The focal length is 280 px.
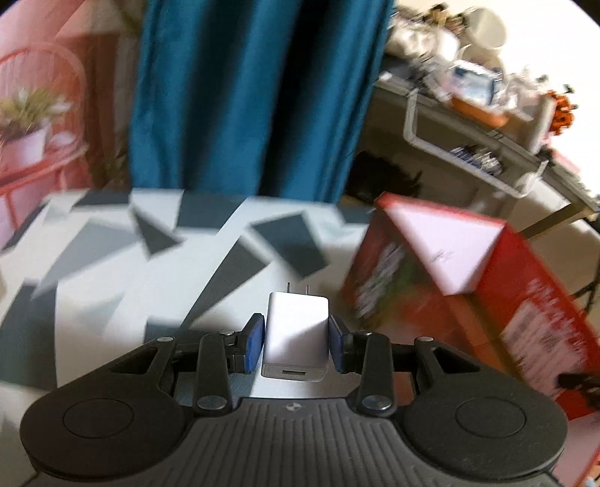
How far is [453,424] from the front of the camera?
4.6cm

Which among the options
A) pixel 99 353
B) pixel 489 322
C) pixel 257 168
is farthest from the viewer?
pixel 257 168

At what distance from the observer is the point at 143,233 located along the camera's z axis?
1.140ft

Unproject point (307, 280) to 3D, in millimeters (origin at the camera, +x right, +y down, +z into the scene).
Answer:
(14, 34, 345)

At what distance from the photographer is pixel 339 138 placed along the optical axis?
0.537 metres

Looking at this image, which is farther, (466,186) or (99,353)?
(466,186)

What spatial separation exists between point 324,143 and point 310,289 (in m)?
0.300

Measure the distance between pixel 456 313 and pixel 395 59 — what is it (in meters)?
0.691

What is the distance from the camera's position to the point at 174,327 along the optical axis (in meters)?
0.249

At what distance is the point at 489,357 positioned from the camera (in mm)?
291

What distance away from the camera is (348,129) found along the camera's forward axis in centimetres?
55.5

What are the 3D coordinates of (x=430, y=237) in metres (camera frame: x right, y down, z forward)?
(0.163, -0.019, 0.313)

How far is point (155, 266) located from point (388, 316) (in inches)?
10.37

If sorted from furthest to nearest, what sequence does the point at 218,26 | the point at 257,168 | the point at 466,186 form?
the point at 466,186, the point at 257,168, the point at 218,26

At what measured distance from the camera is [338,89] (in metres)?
0.436

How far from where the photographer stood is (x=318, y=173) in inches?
20.90

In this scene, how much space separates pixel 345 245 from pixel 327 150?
21.1 centimetres

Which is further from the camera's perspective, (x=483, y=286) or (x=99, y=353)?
(x=483, y=286)

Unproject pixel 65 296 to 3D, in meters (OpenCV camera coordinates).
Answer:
(-0.259, 0.049, 0.231)

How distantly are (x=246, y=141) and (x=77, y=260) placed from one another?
0.317m

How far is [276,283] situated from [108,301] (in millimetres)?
196

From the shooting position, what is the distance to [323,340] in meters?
0.131

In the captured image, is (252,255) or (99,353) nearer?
(99,353)
